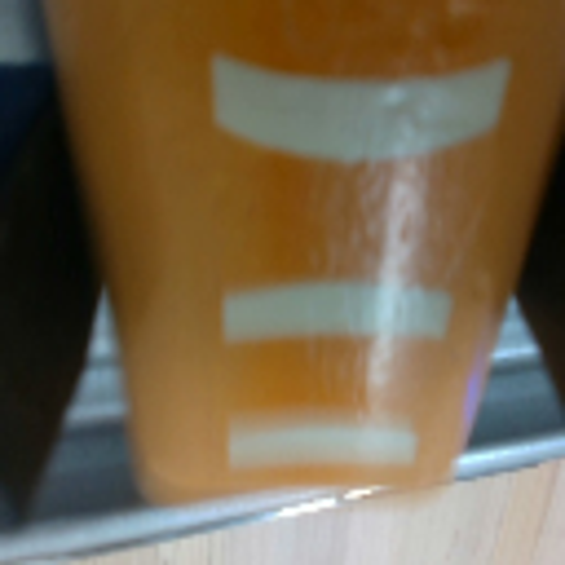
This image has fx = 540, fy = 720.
Depth comparison between point [222, 514] and point [540, 540]: which is farther?

Point [540, 540].

What is the depth value of point [112, 523]?

About 6.4 inches.

depth check: point [492, 527] beyond point [183, 545]? (yes/no)

Yes.

Please report the distance between the lens and point [258, 545].

About 11.4 inches.

Estimate the real-world distance between point [258, 545] and point [492, 527].

About 5.7 inches.

